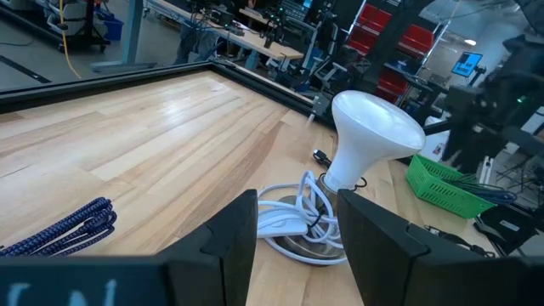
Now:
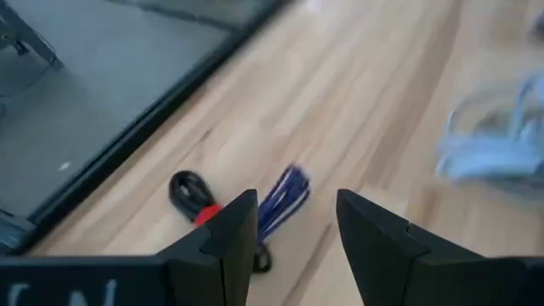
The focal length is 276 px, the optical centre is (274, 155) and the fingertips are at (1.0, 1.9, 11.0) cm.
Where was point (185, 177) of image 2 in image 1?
out of view
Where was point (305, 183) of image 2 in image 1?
[111, 218]
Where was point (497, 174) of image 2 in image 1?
[284, 235]
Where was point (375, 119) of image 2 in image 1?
[200, 185]
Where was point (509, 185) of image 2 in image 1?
[292, 243]
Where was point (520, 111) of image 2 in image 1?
[301, 192]
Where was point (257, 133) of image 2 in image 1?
[71, 169]
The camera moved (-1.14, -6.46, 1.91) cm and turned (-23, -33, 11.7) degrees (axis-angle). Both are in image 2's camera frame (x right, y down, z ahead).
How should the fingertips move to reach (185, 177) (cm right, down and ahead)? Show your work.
In image 1: out of view, so can't triangulate
Estimated depth ≈ 27.6 cm
Right of the camera = (x - centre x) * depth / focal length = (185 - 274) * 27.6 / 276 = -8.9 cm
Down from the camera = (y - centre y) * depth / focal length = (177 - 155) * 27.6 / 276 = 2.2 cm
Offset = (right, down, depth) - fingertips = (-8.9, 2.2, 27.6) - (1.0, 1.9, 11.0) = (-9.9, 0.3, 16.6) cm
Would the fingertips close on that exact spot? no
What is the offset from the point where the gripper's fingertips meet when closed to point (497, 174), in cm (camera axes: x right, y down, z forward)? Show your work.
In image 1: (284, 235)
Lens distortion: small
Without the rotation = (284, 235) rotated by (23, 33, -11.7) degrees = (473, 101)
Shift in y = 101 - 174 = -73 px
Pixels from centre = 101 - 155 = -54 px
Depth = (focal length * move down - pixels from centre * move ahead) / shift = (276 * (-6.46) - (-54) * 1.91) / (-73) = (-1782.96 - (-103.14)) / (-73) = -1679.82 / (-73) = 23.0 cm
Right of the camera ≈ 18.9 cm
Down from the camera ≈ 1.6 cm
Offset = (right, down, depth) - fingertips = (18.9, 1.6, 23.0) - (1.0, 1.9, 11.0) = (17.9, -0.3, 12.0) cm
Would the fingertips close on that exact spot? no
